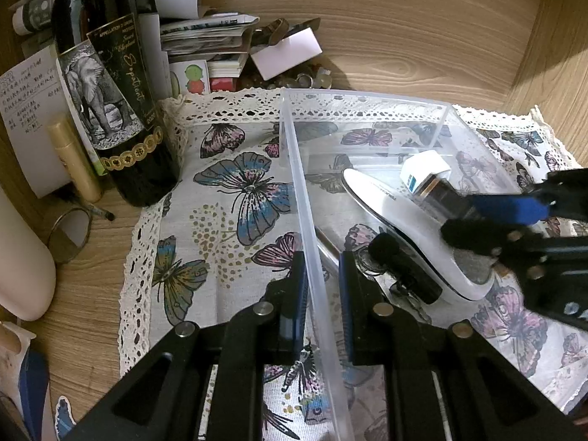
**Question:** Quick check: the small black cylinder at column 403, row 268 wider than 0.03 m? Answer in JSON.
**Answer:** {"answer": false}

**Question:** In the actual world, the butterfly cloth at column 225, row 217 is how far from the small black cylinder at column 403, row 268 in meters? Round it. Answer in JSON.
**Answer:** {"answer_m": 0.14}

